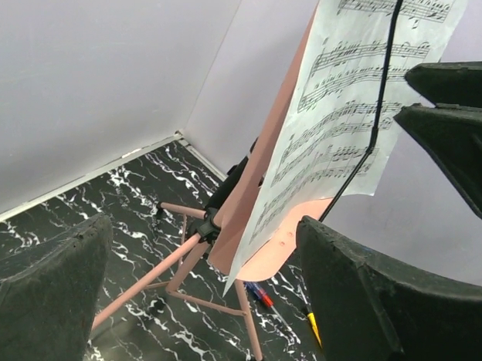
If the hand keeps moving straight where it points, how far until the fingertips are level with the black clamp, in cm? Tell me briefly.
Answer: Around 16.1 centimetres forward.
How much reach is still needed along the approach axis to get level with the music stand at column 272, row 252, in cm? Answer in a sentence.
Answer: It's 2.4 centimetres.
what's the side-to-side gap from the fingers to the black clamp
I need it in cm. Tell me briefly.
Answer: 0.3 centimetres to the right or so.
